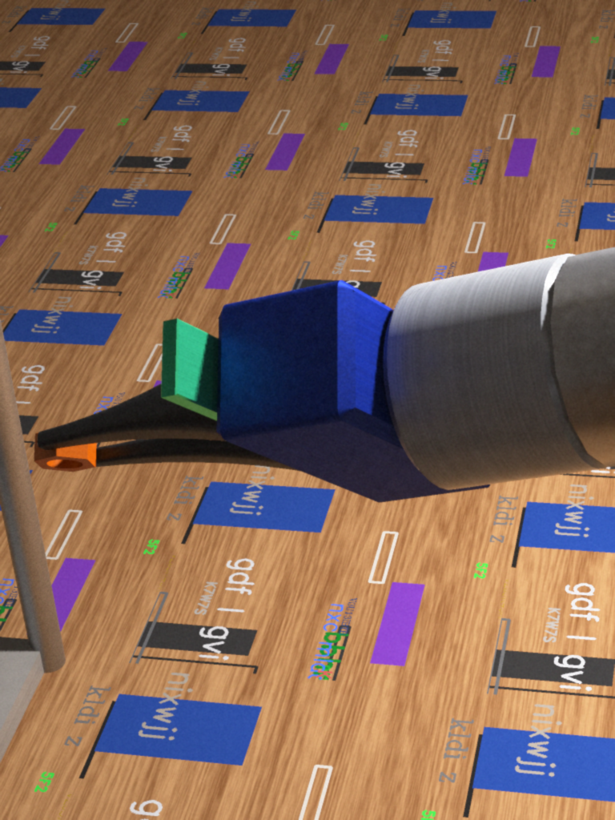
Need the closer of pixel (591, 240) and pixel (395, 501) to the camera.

Pixel (395, 501).

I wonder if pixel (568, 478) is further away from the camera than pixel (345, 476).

Yes.

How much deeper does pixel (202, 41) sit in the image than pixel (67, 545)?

~25.5 inches.

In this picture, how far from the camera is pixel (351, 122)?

~61.6 inches.

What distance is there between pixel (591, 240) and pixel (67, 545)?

~19.1 inches.

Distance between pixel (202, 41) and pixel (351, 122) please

~9.7 inches.

